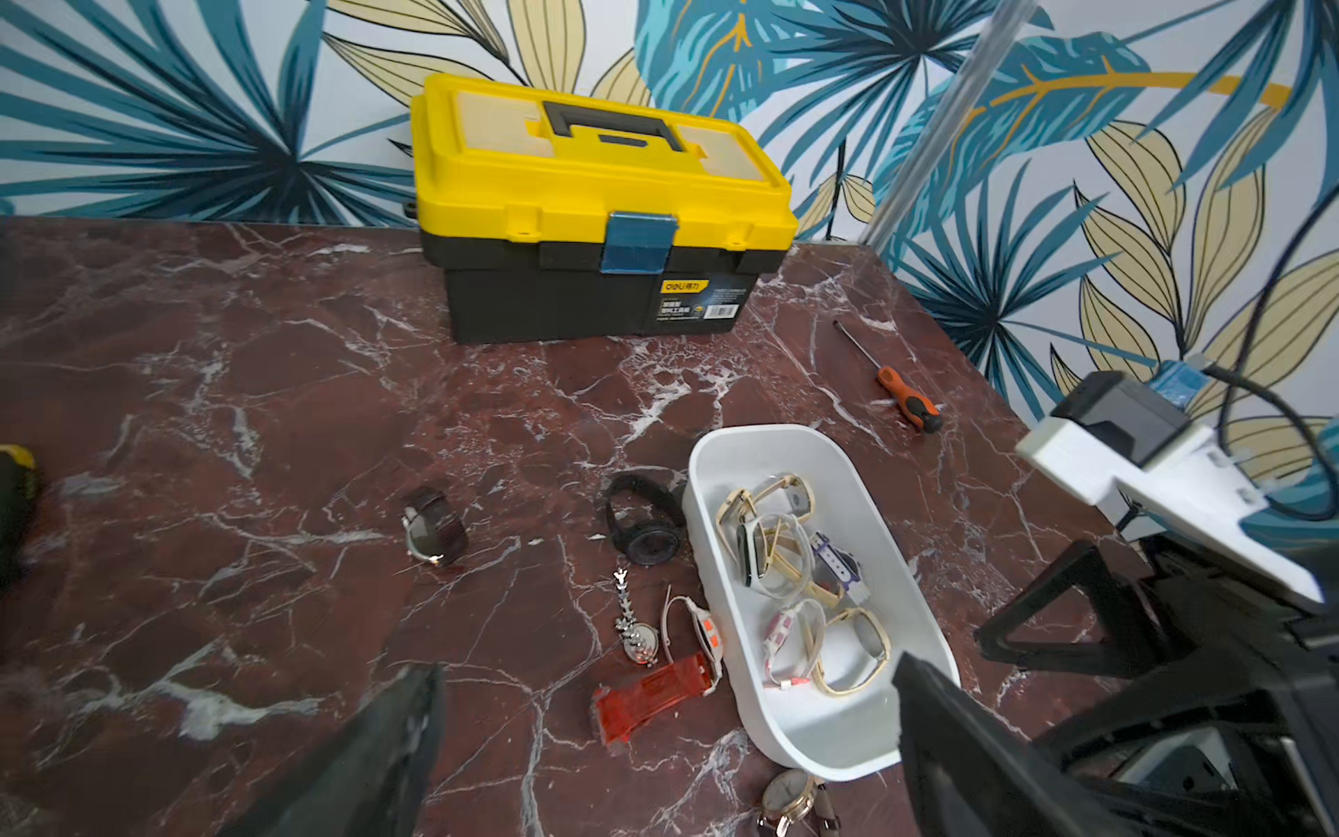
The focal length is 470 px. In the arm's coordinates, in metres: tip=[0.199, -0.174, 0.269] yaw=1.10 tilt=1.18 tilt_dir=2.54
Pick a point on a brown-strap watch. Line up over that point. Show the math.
Brown-strap watch: at (433, 527)
Where the gripper would land: (542, 781)
Error right in the image ≈ -0.095 m
Error up in the image ≈ 0.120 m
Image right, in the arm's axes = (cos(yaw), sin(yaw)) = (cos(1.10), sin(1.10)) = (0.454, 0.891)
Image up, in the arm's axes = (-sin(yaw), cos(yaw)) = (-0.891, 0.454)
Move = error right · image right + error up · image up = -0.095 · (0.454, 0.891) + 0.120 · (-0.891, 0.454) = (-0.150, -0.030) m
Goal = tip + move = (0.199, -0.174) + (-0.150, -0.030) = (0.049, -0.204) m
Distance to move = √((-0.150)² + (-0.030)²) = 0.153 m
Lined up already (within 0.02 m)? 0.153 ≥ 0.02, so no
